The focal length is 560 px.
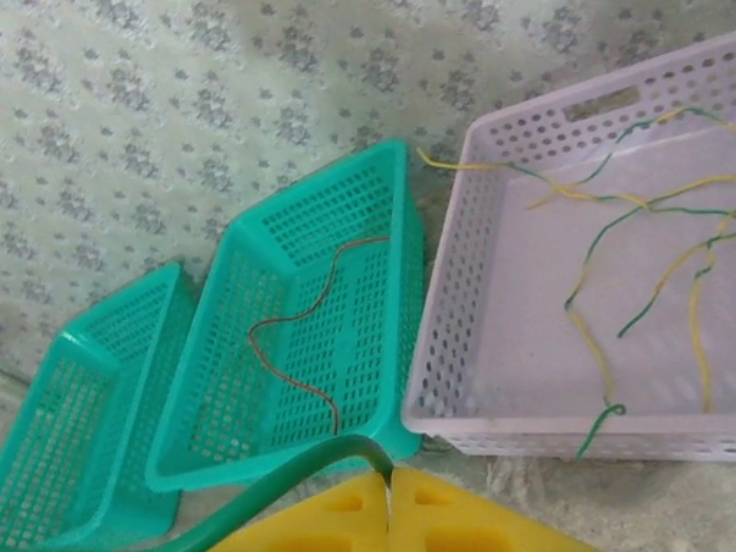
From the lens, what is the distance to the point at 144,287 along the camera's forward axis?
0.757 m

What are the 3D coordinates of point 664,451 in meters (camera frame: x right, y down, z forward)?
(0.187, 0.111, 0.345)

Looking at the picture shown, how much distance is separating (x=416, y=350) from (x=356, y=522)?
0.364 m

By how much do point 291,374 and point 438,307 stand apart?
0.237m

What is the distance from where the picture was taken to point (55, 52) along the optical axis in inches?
22.31

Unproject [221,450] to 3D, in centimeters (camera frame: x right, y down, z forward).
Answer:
(-14.5, 17.3, 55.5)

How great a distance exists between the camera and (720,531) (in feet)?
1.057

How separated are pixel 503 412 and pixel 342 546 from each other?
40.3 centimetres

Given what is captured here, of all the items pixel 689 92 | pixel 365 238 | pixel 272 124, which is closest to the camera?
pixel 689 92

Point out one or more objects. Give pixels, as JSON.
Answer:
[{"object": "green cable", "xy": [252, 512]}]

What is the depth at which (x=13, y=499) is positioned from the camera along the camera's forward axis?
2.187 ft

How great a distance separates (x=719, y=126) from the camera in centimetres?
49.0

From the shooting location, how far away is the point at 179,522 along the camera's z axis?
1.945ft

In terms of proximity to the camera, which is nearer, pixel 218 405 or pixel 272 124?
pixel 218 405

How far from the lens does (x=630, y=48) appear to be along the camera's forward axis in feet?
1.874

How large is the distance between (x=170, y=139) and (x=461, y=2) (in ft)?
1.125

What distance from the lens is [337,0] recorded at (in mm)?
537

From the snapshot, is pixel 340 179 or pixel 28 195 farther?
pixel 28 195
